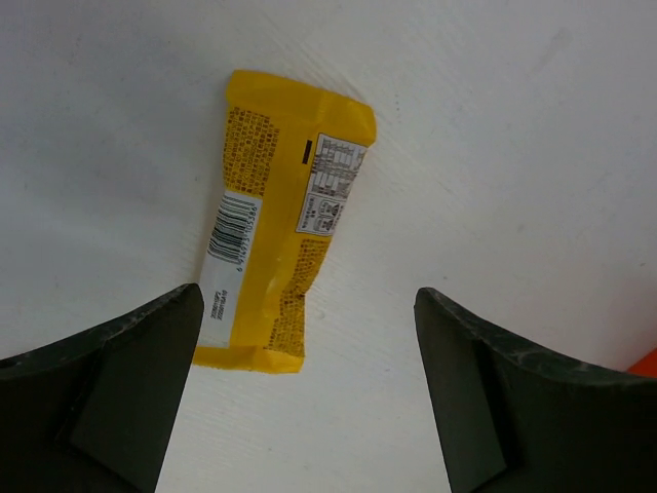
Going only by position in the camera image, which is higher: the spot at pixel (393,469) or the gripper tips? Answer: the gripper tips
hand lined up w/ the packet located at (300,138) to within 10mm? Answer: no
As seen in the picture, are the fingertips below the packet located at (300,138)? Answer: yes
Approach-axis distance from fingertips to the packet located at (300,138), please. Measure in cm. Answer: approx. 5.7cm
